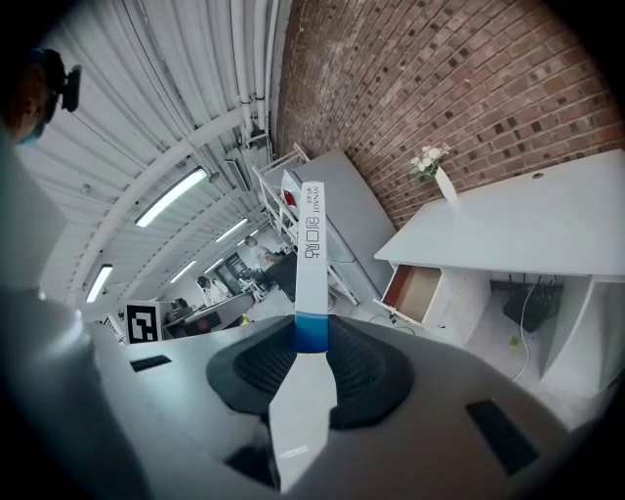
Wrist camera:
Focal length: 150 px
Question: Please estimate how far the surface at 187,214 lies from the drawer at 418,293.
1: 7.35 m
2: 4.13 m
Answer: 2

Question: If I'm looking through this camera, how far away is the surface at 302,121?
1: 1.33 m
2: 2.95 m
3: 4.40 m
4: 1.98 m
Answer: 1

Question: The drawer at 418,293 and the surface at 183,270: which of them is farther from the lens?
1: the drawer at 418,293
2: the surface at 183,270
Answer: 2

